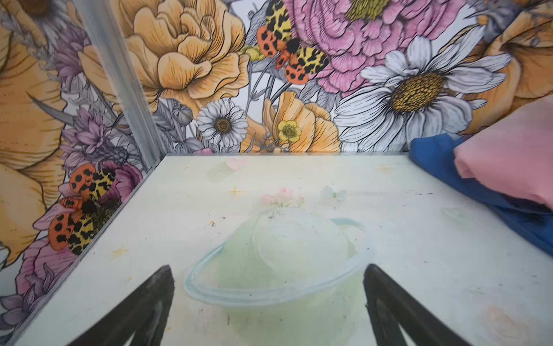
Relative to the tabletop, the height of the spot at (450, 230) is 0.000 meters.
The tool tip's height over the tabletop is 0.163 meters.
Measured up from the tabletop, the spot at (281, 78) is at 0.156 meters.
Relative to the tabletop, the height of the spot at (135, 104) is 0.119 meters.
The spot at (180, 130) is 0.044 meters above the tabletop.
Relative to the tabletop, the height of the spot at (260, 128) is 0.047 meters.
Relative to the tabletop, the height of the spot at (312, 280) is 0.000 meters.
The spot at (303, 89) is 0.134 meters above the tabletop.
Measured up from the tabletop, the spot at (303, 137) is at 0.024 meters.
